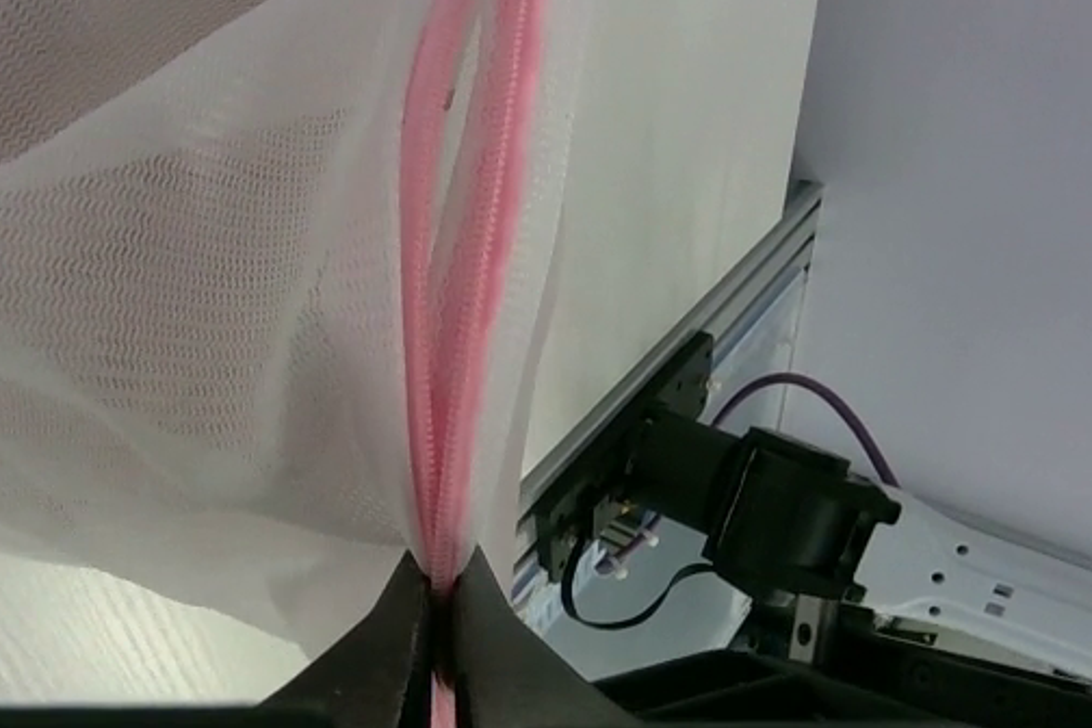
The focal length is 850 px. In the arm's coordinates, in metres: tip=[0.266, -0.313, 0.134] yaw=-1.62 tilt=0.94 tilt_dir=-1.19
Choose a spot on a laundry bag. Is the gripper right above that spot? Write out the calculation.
Laundry bag: at (113, 280)
Spot straight below the gripper: (67, 376)
Error right in the image ≈ 0.017 m
Error up in the image ≈ 0.021 m
Image right, in the arm's axes = (cos(yaw), sin(yaw)) = (cos(-1.62), sin(-1.62)) = (-0.049, -0.999)
Image up, in the arm's axes = (-sin(yaw), cos(yaw)) = (0.999, -0.049)
Move = error right · image right + error up · image up = 0.017 · (-0.049, -0.999) + 0.021 · (0.999, -0.049) = (0.020, -0.018) m
Target = tip + move = (0.266, -0.313) + (0.020, -0.018) = (0.286, -0.331) m
Distance to move = √(0.020² + (-0.018)²) = 0.027 m
Lined up (within 0.02 m)? 0.027 ≥ 0.02, so no
